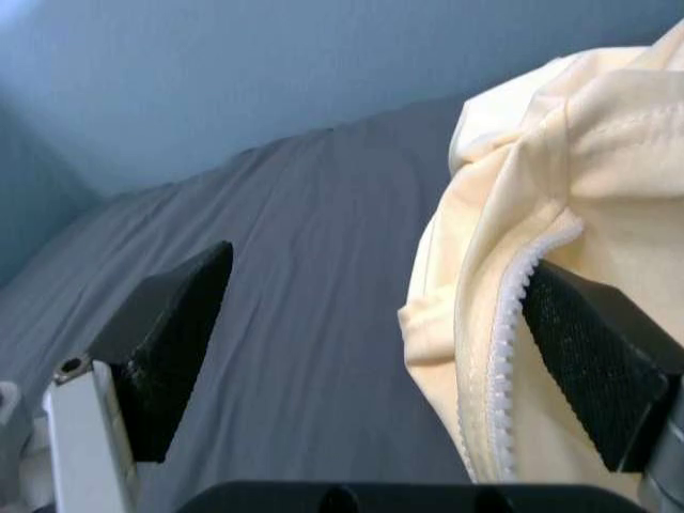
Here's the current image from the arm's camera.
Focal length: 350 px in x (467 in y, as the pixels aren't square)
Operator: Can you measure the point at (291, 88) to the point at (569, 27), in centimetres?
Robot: About 41.4 cm
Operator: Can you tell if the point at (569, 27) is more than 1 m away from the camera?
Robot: No
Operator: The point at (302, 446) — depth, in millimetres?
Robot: About 237 mm
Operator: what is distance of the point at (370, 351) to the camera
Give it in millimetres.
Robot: About 259 mm
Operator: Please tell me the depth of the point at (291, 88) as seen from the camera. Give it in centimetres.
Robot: About 59.7 cm
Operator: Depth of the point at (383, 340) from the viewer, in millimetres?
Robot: About 261 mm
